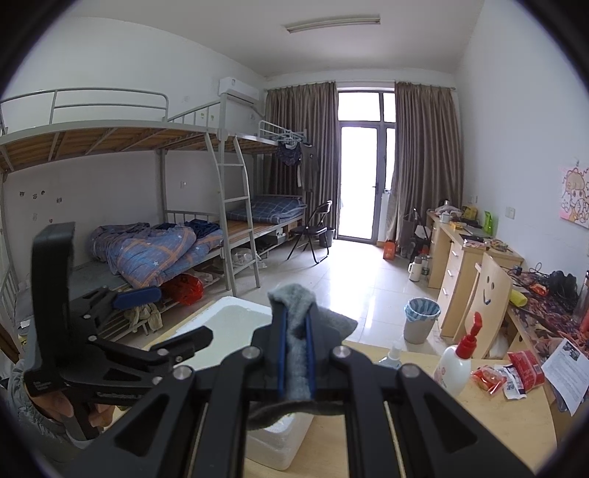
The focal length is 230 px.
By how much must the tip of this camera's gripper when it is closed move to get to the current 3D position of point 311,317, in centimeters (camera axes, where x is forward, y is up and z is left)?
(-2.8, 0.5, -0.7)

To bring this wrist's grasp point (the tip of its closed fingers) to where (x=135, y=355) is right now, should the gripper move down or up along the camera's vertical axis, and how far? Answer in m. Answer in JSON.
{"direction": "down", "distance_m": 0.032}

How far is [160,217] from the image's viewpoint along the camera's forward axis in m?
2.27

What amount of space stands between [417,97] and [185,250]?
369.4 centimetres

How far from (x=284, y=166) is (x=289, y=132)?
3.229 feet

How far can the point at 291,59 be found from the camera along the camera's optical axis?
8.834 ft

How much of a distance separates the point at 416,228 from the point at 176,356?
3018 millimetres

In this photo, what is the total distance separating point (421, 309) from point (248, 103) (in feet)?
12.56

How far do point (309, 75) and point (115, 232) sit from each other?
3.77 meters

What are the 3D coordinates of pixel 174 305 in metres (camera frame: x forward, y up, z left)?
(1.751, -0.487, 1.060)

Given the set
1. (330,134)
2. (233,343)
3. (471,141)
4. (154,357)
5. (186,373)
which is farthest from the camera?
(330,134)

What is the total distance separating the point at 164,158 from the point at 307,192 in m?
2.22

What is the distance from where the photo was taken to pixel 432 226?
2519 millimetres

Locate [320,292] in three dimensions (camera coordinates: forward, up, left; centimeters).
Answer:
(219.2, -40.9, -24.8)

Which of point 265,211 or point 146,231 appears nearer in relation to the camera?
point 146,231

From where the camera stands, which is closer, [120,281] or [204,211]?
[120,281]

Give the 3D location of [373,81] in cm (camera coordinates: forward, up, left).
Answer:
(272.7, 272.9, -126.9)

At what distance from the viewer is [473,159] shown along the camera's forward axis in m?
2.06

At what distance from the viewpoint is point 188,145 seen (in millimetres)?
2042

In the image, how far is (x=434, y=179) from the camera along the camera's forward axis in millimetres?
2796

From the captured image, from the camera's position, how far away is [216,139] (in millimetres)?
1731

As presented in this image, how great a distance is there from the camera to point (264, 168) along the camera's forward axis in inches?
154.68

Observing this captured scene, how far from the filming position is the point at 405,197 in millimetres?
3014

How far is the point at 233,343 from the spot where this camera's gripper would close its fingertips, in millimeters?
248

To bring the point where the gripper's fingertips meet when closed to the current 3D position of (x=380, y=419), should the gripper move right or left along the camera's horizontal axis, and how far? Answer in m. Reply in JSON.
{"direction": "right", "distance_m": 0.023}

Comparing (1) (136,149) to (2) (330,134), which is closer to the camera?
(1) (136,149)

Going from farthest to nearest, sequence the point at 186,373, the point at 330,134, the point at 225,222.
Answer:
the point at 330,134 > the point at 225,222 > the point at 186,373
